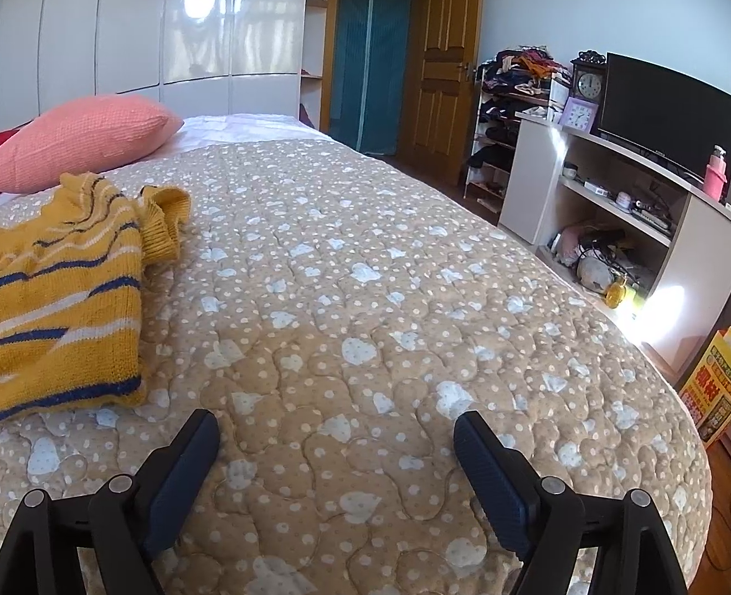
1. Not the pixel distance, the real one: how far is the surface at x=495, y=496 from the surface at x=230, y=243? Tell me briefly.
The distance from the surface at x=495, y=496 to the surface at x=230, y=243 is 21cm.
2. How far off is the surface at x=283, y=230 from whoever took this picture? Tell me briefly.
The surface at x=283, y=230 lies at roughly 24cm from the camera.
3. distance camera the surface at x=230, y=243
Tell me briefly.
In this image, the depth of the surface at x=230, y=243 is roughly 22cm.
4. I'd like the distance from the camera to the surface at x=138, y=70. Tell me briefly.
The surface at x=138, y=70 appears at a camera distance of 130cm.
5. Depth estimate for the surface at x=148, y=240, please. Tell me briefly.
Measured from the camera, the surface at x=148, y=240 is 14cm away.
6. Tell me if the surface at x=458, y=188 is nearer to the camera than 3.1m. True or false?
True.
